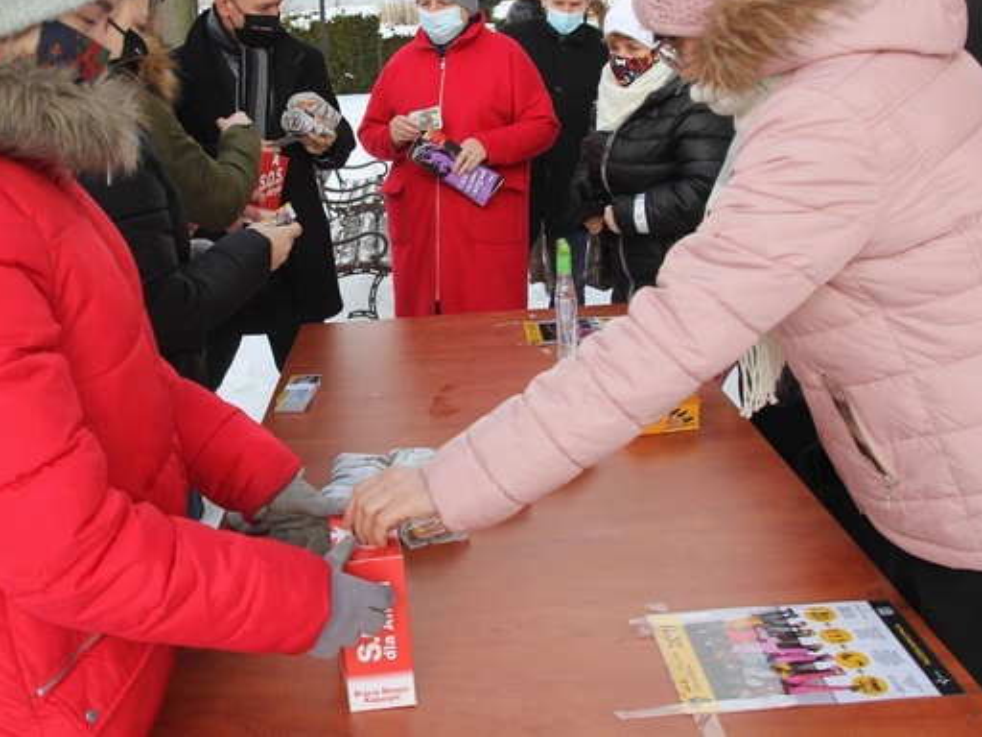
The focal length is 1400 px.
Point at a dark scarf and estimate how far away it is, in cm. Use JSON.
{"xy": [244, 71], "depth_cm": 352.4}
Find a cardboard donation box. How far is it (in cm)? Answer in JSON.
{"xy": [386, 645], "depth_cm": 157.1}
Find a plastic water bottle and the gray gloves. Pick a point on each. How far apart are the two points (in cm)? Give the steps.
Plastic water bottle: pixel (566, 302), depth ≈ 272.7 cm
Gray gloves: pixel (294, 517), depth ≈ 183.0 cm
Difference in the image plane ≈ 51.0 cm
Depth difference = 272.7 − 183.0 = 89.7 cm
Total distance = √(difference in the image plane² + depth difference²) = √(51.0² + 89.7²) = 103.2 cm
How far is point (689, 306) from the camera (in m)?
1.606
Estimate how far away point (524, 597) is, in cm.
178.4
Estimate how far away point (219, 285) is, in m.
2.392
